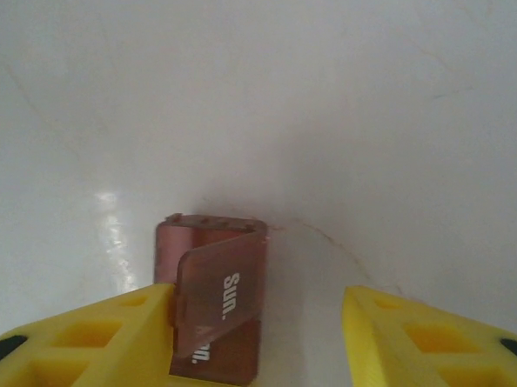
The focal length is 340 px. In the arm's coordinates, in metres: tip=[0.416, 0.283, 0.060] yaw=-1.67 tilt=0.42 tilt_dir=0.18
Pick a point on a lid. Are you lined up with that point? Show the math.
Lid: pixel (215, 256)
Where the gripper would land: (267, 274)
Error right in the picture ≈ -0.013 m
Error up in the picture ≈ 0.012 m
Picture right, in the arm's axes = (cos(yaw), sin(yaw)) = (cos(-1.67), sin(-1.67)) = (-0.099, -0.995)
Picture up, in the arm's axes = (-sin(yaw), cos(yaw)) = (0.995, -0.099)
Move = error right × picture right + error up × picture up = -0.013 × (-0.099, -0.995) + 0.012 × (0.995, -0.099) = (0.013, 0.012) m
Target = tip + move = (0.416, 0.283) + (0.013, 0.012) = (0.429, 0.295) m
Length of the move = √(0.013² + 0.012²) = 0.018 m
Lined up (within 0.02 m)? 0.018 < 0.02, so yes
